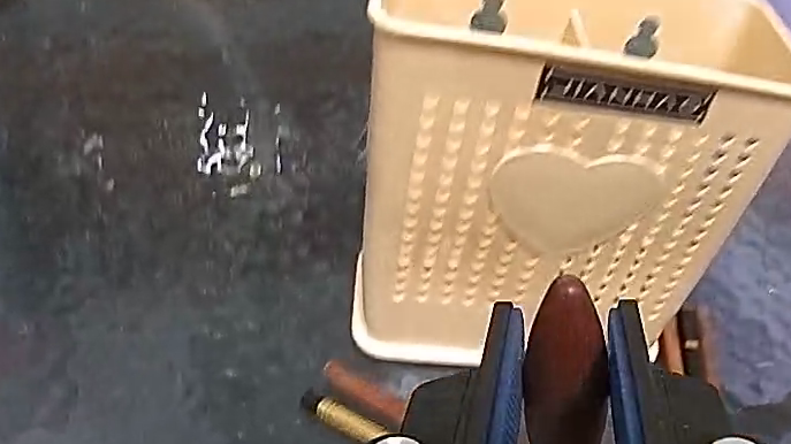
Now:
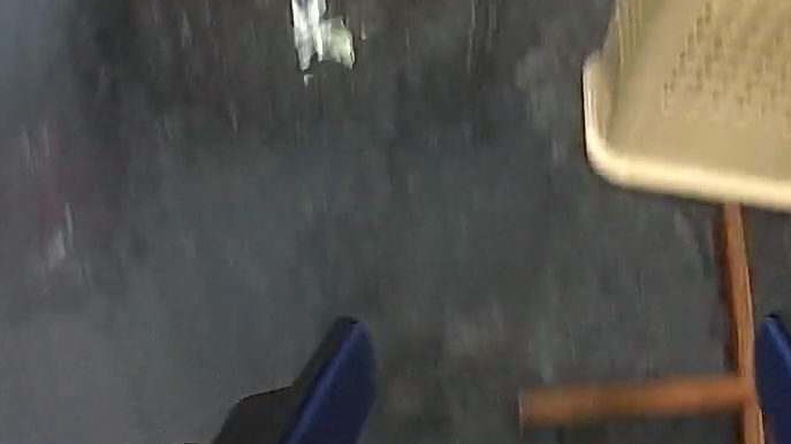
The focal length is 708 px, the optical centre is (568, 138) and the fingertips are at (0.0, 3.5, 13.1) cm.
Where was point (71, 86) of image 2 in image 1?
out of view
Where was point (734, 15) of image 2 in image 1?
[428, 231]
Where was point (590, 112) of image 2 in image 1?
[357, 298]
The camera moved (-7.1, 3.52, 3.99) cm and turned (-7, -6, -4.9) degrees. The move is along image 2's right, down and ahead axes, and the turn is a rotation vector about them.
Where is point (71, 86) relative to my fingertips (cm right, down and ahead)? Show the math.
Same point in image 1: out of view, so can't triangulate
Depth by eye ~ 21.1 cm
Right of the camera ~ -18.1 cm
Down from the camera ~ -1.9 cm
Offset = (right, down, depth) - fingertips = (-18.1, -1.9, 21.1) - (0.0, 3.5, 13.1) = (-18.1, -5.4, 8.0) cm
Is that point where the fingertips would close? no
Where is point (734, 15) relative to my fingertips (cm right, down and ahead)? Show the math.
Same point in image 1: (428, 231)
Lens distortion: small
With the camera's turn undone = (428, 231) rotated by (7, 6, 4.9) degrees = (501, 134)
Shift in x = 501 - 734 = -233 px
Pixels from centre = 501 - 568 = -67 px
Depth = (focal length * move right - pixels from centre * move ahead) / shift = (708 * (-7.1) - (-67) * 3.99) / (-233) = (-5026.8 - (-267.33)) / (-233) = -4759.47 / (-233) = 20.4 cm
Right of the camera ~ 4.9 cm
Down from the camera ~ -3.7 cm
Offset = (right, down, depth) - fingertips = (4.9, -3.7, 20.4) - (0.0, 3.5, 13.1) = (4.9, -7.2, 7.3) cm
Is that point where the fingertips would close? no
